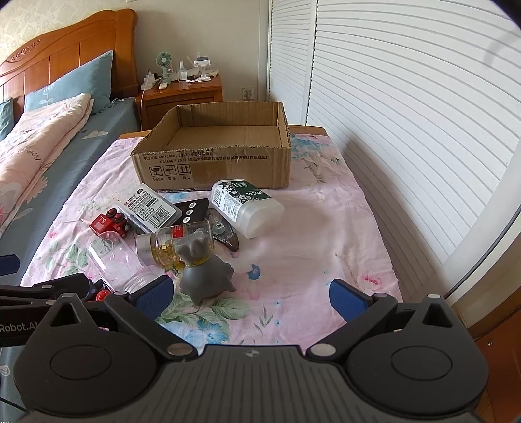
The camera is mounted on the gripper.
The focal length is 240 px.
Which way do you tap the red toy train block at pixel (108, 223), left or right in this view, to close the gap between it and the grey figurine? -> right
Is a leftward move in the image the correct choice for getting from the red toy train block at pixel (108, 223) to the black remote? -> no
